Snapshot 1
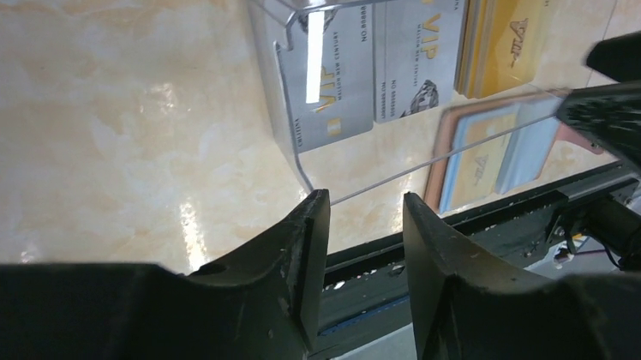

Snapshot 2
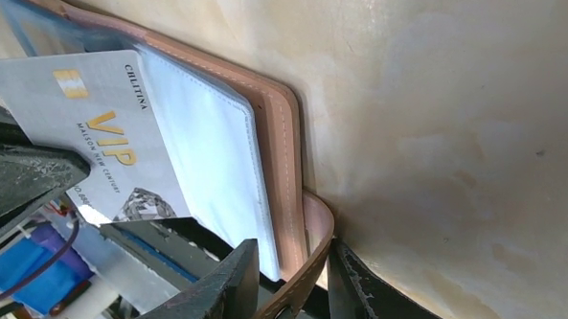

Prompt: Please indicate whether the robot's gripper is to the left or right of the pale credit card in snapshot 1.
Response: left

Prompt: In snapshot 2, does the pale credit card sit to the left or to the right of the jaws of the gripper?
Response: left

